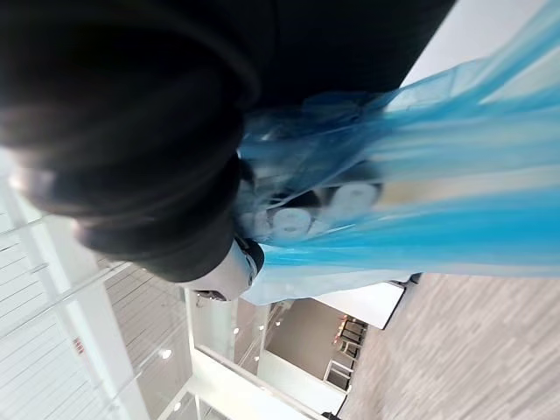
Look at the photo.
<question>Could you estimate how far the surface at (530, 361) is from the camera?</question>
<answer>About 109 cm from the camera.</answer>
<question>In this picture, how far from the camera is the surface at (360, 80)?</question>
<answer>The depth is 7 cm.</answer>
<question>Tell me if the surface at (273, 234) is farther away than the surface at (369, 47). (yes/no)</question>
<answer>yes</answer>
